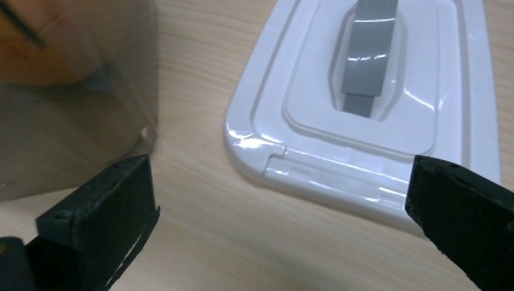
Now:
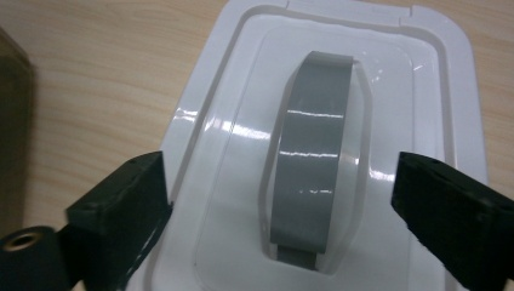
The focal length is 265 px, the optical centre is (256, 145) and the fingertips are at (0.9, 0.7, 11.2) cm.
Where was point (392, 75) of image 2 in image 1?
[422, 14]
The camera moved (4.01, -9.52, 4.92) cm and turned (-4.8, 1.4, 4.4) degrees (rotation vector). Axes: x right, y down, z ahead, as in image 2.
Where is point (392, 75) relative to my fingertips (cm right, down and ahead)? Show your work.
Same point in image 1: (422, 14)
Lens distortion: small
Corrected for the turn = (422, 14) rotated by (4.8, -1.4, -4.4) degrees = (409, -25)
Parallax in y = -25 - 75 = -100 px
Pixels from centre = -25 - 145 = -170 px
Depth = (focal length * move down - pixels from centre * move ahead) / parallax = (265 * (-9.52) - (-170) * 4.92) / (-100) = (-2522.8 - (-836.4)) / (-100) = -1686.4 / (-100) = 16.9 cm
Right of the camera = (x - centre x) * depth / focal length = (392 - 256) * 16.9 / 265 = 8.7 cm
Down from the camera = (y - centre y) * depth / focal length = (75 - 145) * 16.9 / 265 = -4.5 cm
Offset = (right, down, depth) - fingertips = (8.7, -4.5, 16.9) - (0.9, 0.7, 11.2) = (7.8, -5.2, 5.7) cm
Between the fingers? no
